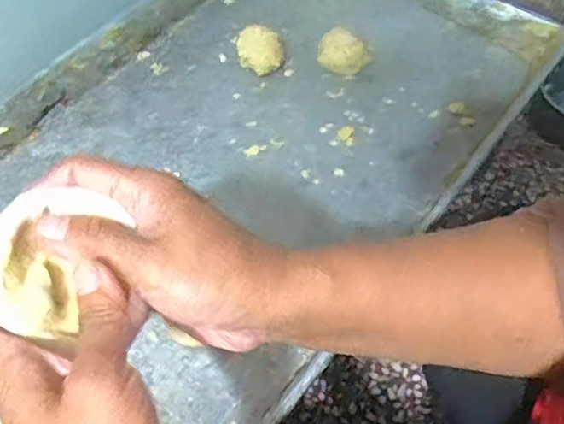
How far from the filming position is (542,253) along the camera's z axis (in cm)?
28.8

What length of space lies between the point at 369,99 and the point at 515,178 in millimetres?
405

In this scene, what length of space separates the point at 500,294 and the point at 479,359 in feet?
0.131

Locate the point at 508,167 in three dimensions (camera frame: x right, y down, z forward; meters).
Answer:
(0.351, -0.068, 0.917)

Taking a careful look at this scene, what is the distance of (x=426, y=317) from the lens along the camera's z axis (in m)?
0.285

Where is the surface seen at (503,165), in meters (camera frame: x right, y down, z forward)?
(0.344, -0.072, 0.917)

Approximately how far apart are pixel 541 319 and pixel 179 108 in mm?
442

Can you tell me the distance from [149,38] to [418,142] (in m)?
0.320

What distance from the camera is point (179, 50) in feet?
2.182

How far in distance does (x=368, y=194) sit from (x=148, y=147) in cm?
22.5

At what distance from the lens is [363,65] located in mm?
619

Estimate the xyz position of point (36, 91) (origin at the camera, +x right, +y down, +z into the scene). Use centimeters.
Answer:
(-24.3, -11.9, 58.4)

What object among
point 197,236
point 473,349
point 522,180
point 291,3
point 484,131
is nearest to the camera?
point 197,236

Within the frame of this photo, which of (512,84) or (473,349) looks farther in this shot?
(512,84)

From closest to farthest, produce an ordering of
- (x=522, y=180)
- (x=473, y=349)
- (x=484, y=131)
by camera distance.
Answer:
(x=473, y=349)
(x=484, y=131)
(x=522, y=180)

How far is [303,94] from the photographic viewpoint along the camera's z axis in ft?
2.060

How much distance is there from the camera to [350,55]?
0.605 metres

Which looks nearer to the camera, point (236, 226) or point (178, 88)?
point (236, 226)

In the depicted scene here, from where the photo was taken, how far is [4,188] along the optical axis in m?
0.565

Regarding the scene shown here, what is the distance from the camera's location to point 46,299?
25.6cm

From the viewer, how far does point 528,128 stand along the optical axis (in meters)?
0.945

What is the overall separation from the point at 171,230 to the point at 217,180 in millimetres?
306

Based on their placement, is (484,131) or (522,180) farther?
(522,180)
